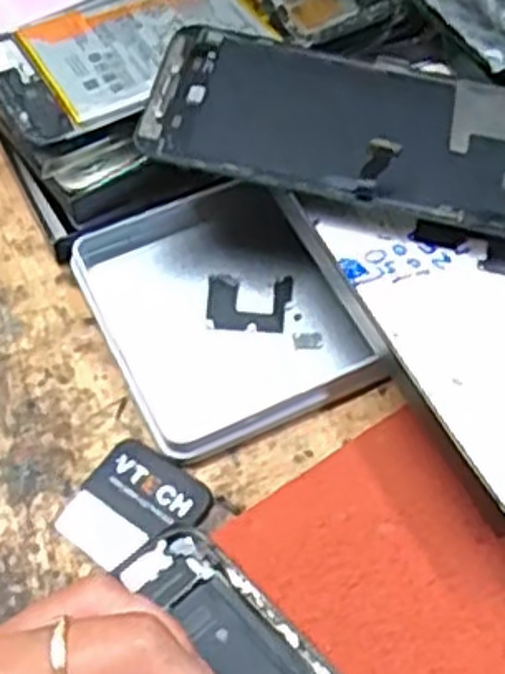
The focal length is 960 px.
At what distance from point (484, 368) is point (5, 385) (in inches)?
6.78

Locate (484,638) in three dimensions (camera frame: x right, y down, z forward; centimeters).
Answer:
(7.2, 9.4, 30.5)

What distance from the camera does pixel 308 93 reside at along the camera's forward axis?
0.361 metres

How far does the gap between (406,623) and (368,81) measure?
7.73 inches

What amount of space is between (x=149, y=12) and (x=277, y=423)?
0.585 ft

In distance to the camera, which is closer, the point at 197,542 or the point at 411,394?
the point at 197,542

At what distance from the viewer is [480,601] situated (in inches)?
12.22

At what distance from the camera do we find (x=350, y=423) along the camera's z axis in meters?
0.347

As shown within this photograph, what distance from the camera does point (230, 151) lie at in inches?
13.37

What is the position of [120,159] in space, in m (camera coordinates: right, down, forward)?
(-0.051, -0.068, 0.365)

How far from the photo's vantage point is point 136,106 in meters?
0.360

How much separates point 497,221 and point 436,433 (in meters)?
0.077

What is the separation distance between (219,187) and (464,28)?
114mm

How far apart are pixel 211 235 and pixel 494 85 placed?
12.6 cm

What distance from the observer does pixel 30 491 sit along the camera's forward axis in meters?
0.332

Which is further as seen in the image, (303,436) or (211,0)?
(211,0)

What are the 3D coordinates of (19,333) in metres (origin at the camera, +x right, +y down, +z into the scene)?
(-0.089, -0.001, 0.366)

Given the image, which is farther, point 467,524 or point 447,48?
point 447,48

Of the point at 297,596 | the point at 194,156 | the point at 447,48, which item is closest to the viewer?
the point at 297,596

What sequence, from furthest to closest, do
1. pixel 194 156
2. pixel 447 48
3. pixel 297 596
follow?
1. pixel 447 48
2. pixel 194 156
3. pixel 297 596

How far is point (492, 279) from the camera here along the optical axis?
34.4 centimetres

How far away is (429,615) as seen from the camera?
1.012 feet

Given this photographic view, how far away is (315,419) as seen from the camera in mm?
348
